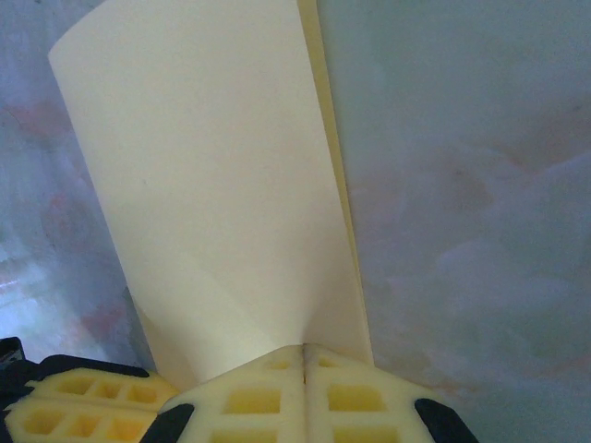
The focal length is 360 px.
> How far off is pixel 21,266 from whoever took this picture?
21.6 cm
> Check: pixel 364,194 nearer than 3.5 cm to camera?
no
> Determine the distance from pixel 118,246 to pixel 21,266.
12.6 cm
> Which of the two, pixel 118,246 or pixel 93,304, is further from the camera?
pixel 93,304
